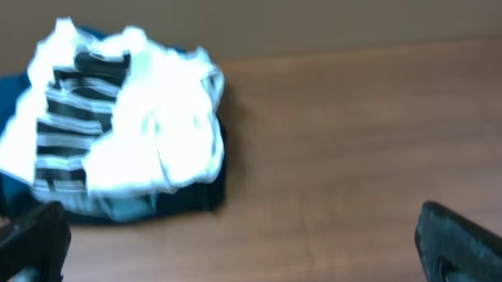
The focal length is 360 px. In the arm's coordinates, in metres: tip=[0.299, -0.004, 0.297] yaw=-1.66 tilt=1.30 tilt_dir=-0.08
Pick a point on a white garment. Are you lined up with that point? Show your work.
White garment: at (157, 154)
Where the gripper would land if lowered straight down: below the image
Gap right in the image: about -0.106 m
Gap up in the image: about 0.199 m
Image right, in the arm's axes = (cos(yaw), sin(yaw)) = (cos(-1.66), sin(-1.66)) = (-0.089, -0.996)
Image up, in the arm's axes = (-sin(yaw), cos(yaw)) = (0.996, -0.089)
Move = gap right * image right + gap up * image up = -0.106 * (-0.089, -0.996) + 0.199 * (0.996, -0.089) = (0.208, 0.088) m
Target = tip + move = (0.299, -0.004) + (0.208, 0.088) = (0.507, 0.084) m
Distance to move = sqrt(0.208^2 + 0.088^2) = 0.226 m
Lined up (within 0.02 m)? 0.226 >= 0.02, so no
